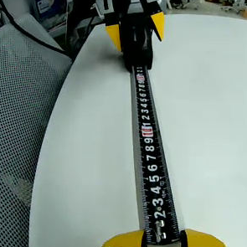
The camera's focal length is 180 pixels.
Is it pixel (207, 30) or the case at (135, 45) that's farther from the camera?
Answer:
That would be pixel (207, 30).
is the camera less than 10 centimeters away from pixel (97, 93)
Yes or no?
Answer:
no
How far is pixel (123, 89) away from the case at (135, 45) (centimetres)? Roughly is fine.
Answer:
Somewhere around 7 centimeters.
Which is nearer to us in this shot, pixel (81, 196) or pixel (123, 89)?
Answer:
Pixel (81, 196), by the look of it.
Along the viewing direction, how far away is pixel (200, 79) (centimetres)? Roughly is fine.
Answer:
That's 23 centimeters.
